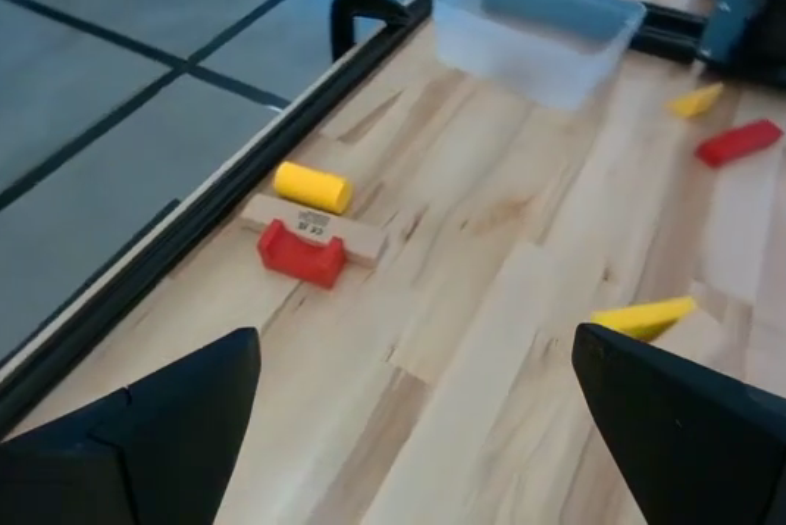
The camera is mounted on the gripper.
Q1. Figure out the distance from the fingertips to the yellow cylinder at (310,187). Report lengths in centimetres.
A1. 31.1 centimetres.

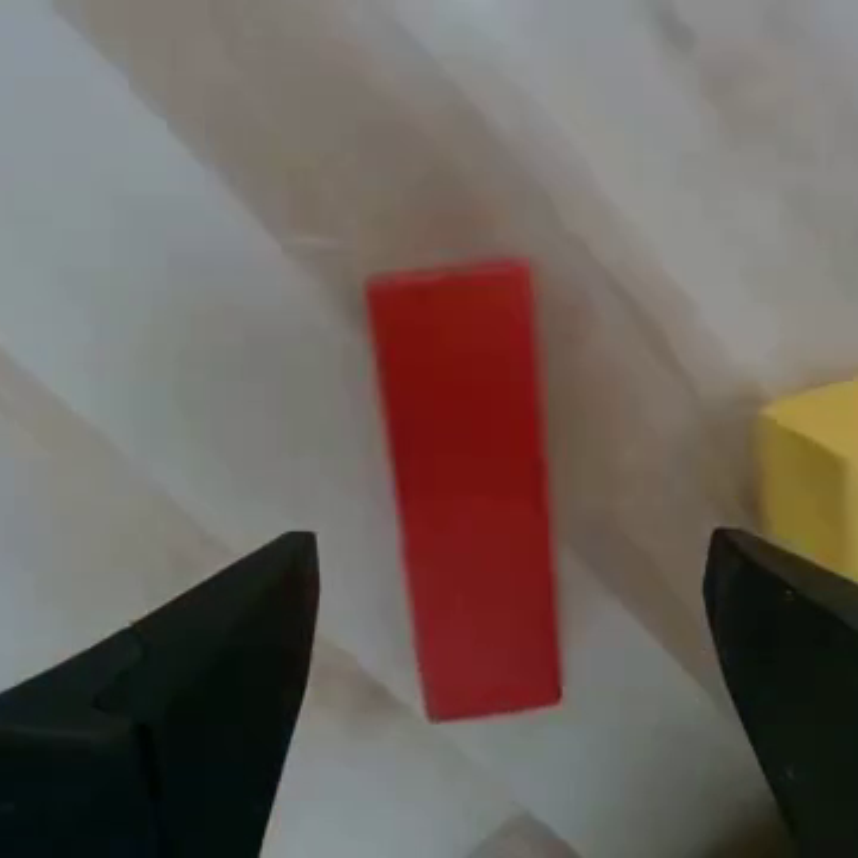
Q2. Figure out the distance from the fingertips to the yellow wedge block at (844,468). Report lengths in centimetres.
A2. 5.9 centimetres.

